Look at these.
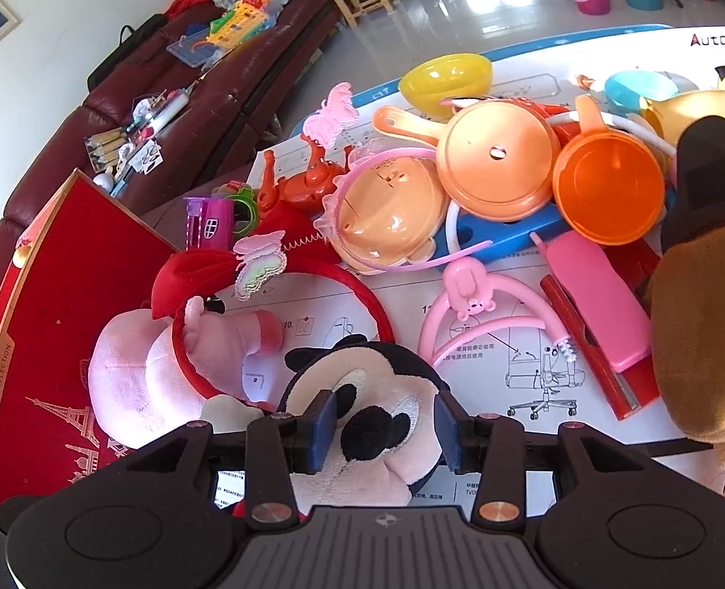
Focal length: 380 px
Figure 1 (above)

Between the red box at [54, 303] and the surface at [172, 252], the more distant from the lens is the surface at [172, 252].
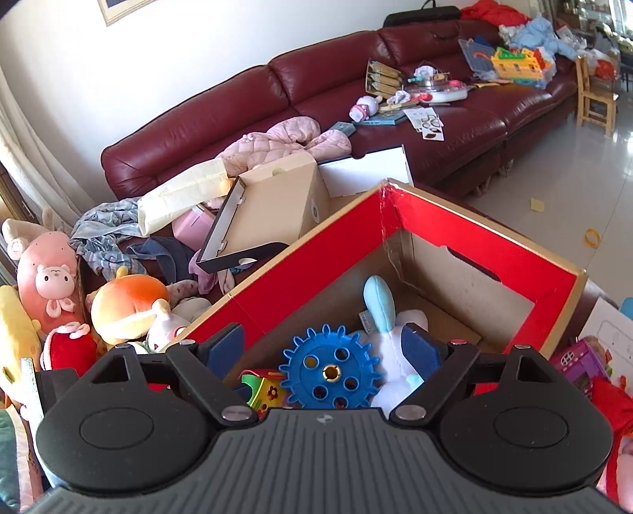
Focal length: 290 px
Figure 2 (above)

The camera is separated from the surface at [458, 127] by 1044 millimetres.
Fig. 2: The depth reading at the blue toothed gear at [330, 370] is 345 millimetres.
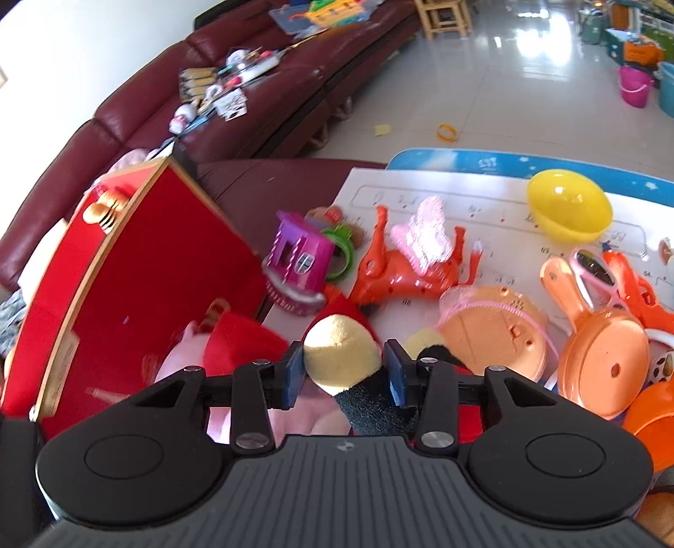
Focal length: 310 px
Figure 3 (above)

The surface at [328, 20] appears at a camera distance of 1477 millimetres.
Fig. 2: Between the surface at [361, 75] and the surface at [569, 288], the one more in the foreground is the surface at [569, 288].
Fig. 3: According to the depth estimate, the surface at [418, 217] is 239 millimetres from the camera.
